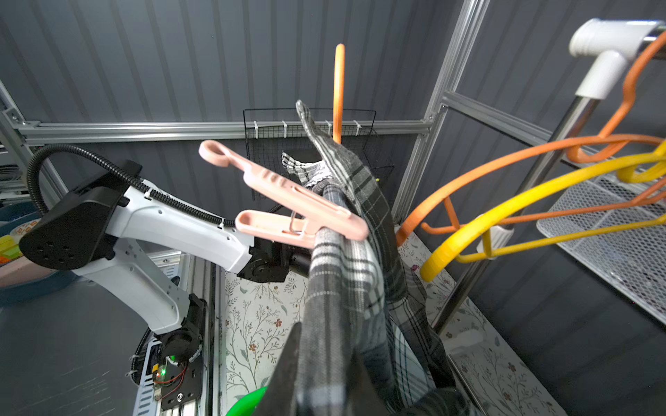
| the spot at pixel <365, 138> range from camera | 0.73 m |
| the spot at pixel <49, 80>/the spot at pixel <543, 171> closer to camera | the spot at pixel <543, 171> |
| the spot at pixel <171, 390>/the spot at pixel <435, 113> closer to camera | the spot at pixel <171, 390> |
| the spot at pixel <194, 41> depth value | 0.49 m |
